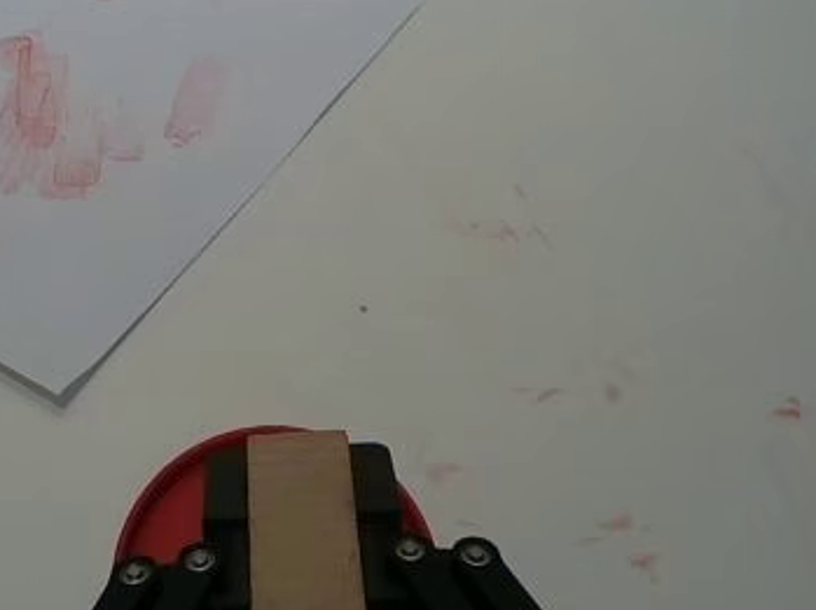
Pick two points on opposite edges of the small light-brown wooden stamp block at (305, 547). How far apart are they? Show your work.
Actual size ≈ 1.7 cm
Edge pixels: (248, 550), (358, 545)
Size in the image = sqrt((358 - 248)^2 + (550 - 545)^2) = 110 px
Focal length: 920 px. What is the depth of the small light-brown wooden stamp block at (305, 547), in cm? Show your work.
Distance from the camera = focal length * actual size / size in the image = 920 * 1.7 / 110 = 14.2 cm
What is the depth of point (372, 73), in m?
0.299
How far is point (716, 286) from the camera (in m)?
0.250
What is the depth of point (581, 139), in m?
0.286
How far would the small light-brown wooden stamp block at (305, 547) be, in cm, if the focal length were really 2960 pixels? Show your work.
Distance from the camera = focal length * actual size / size in the image = 2960 * 1.7 / 110 = 45.7 cm
